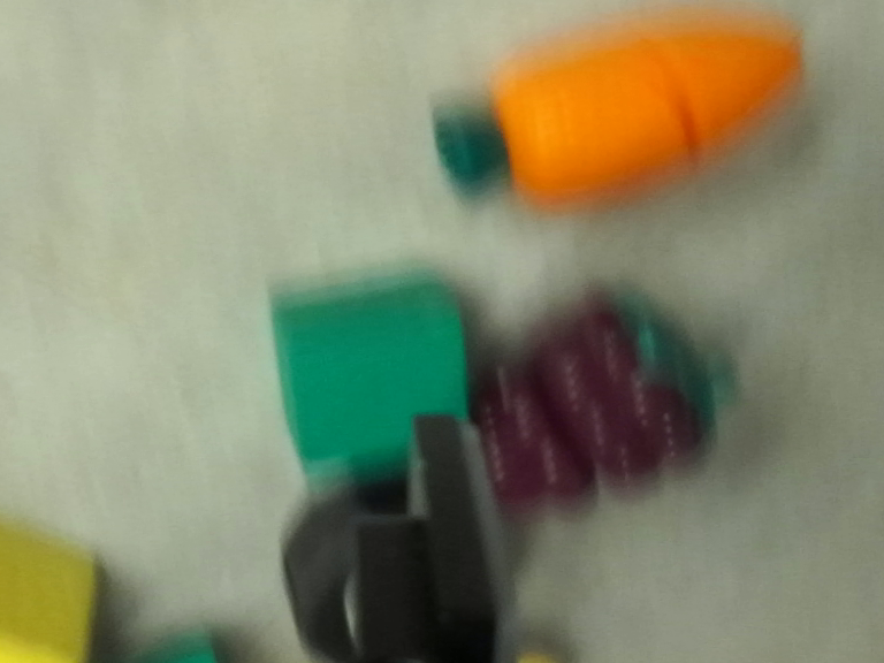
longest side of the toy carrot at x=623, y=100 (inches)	3
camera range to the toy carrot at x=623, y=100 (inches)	10
